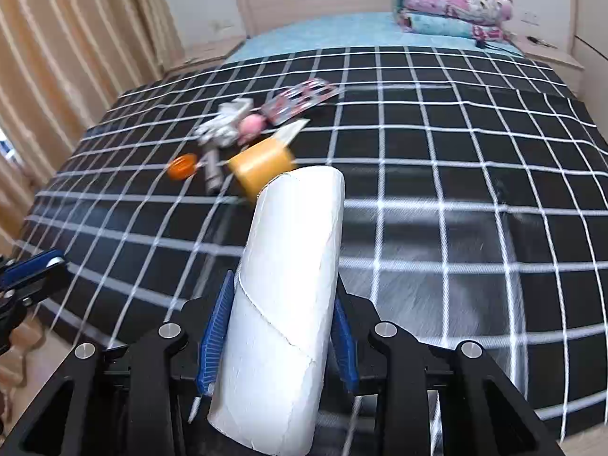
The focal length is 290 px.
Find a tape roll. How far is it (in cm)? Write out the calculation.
Position in the image: (266, 159)
Edges: (239, 182), (289, 151)
Size in the image = sqrt((289 - 239)^2 + (182 - 151)^2) = 59 px
True size ≈ 4.5 cm
Depth = focal length * true size / size in the image = 290 * 4.5 / 59 = 22.1 cm
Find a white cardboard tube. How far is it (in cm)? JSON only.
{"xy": [269, 383], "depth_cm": 7.3}
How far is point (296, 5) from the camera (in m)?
1.60
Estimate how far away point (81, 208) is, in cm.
32.3
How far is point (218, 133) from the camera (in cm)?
30.2
